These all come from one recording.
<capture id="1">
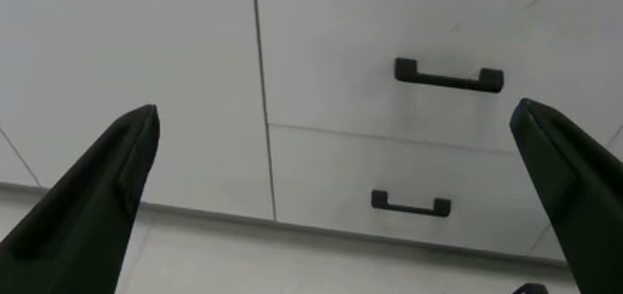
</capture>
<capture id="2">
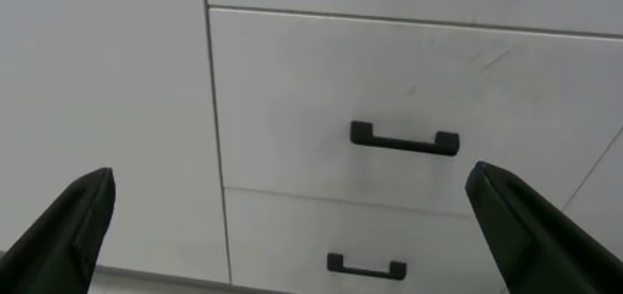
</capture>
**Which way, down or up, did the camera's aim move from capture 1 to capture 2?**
up

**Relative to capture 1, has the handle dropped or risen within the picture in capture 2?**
dropped

